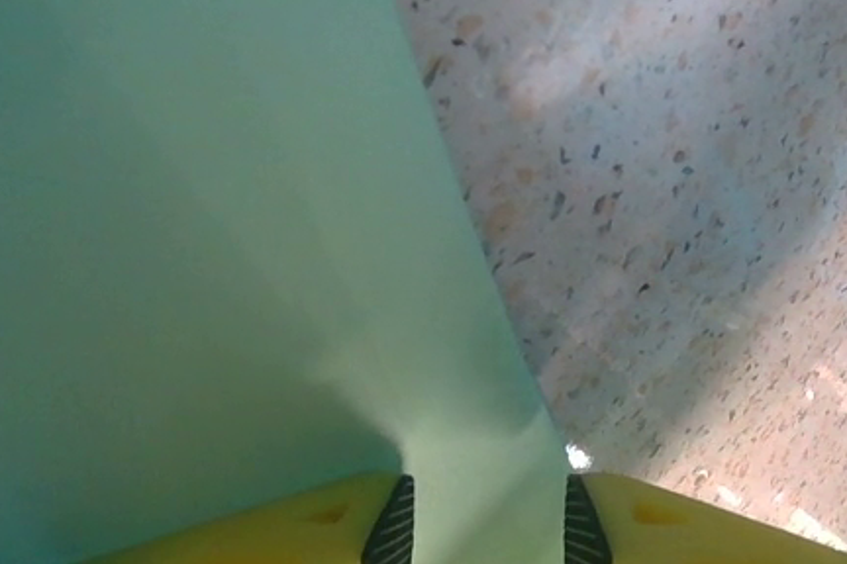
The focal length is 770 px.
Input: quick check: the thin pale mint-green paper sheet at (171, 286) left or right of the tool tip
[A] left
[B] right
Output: A
